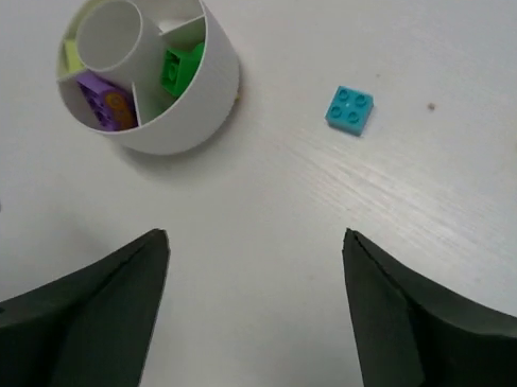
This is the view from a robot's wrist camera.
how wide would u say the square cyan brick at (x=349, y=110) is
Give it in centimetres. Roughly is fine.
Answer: Close to 4 cm.
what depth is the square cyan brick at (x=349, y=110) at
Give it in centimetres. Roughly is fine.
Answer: Somewhere near 36 cm.
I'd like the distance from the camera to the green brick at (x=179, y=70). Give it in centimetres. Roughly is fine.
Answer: Approximately 32 cm.
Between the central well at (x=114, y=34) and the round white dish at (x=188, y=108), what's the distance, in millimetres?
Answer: Close to 97 mm.
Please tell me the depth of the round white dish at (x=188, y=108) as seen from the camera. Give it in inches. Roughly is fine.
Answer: 13 in or so.
